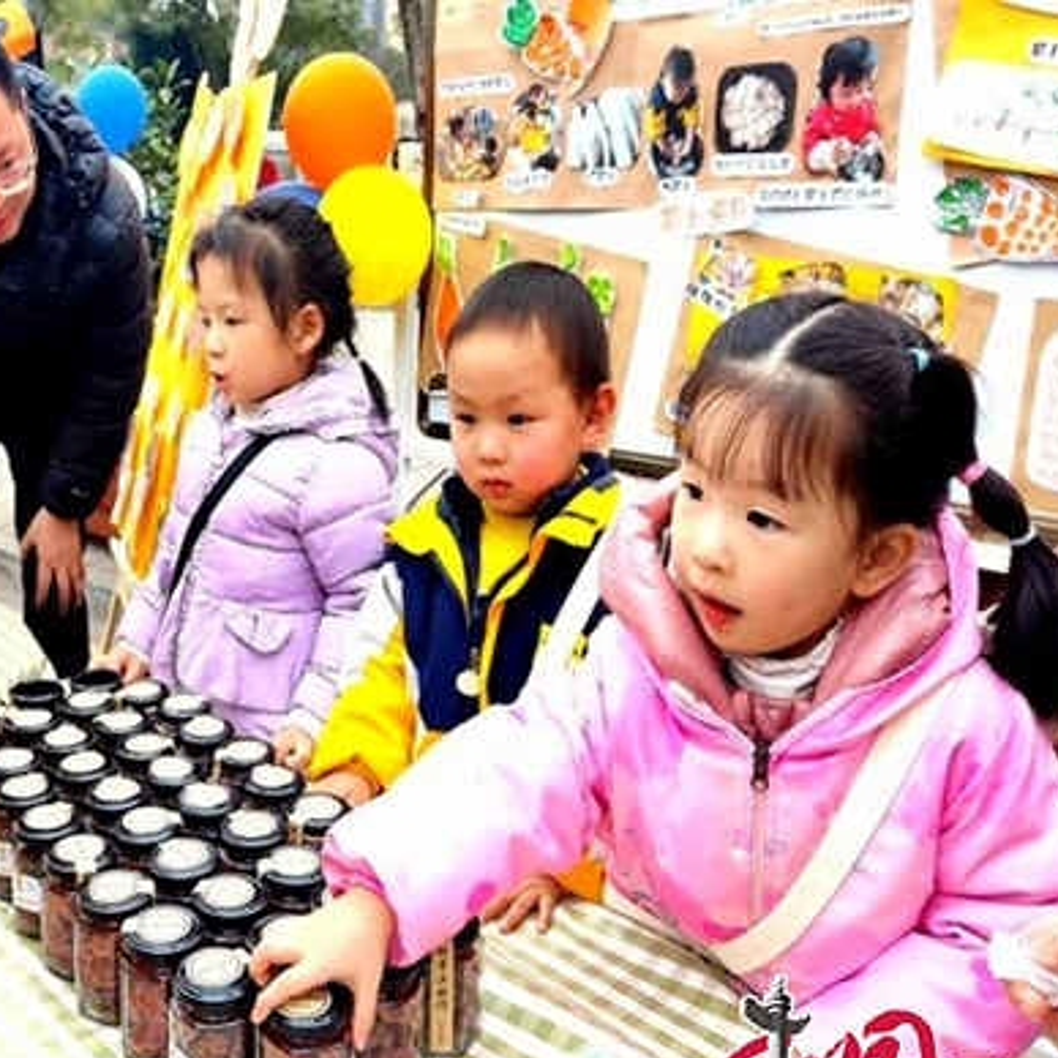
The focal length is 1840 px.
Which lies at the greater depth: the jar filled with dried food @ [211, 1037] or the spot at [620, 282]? spot at [620, 282]
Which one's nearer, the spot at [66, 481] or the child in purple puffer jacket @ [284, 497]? child in purple puffer jacket @ [284, 497]
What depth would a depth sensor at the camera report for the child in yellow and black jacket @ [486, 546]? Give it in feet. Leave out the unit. 5.4
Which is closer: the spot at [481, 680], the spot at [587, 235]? spot at [481, 680]
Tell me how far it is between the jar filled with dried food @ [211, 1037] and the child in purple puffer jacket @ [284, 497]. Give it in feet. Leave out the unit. 2.6
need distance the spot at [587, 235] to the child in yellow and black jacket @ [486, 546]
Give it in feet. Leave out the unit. 1.4
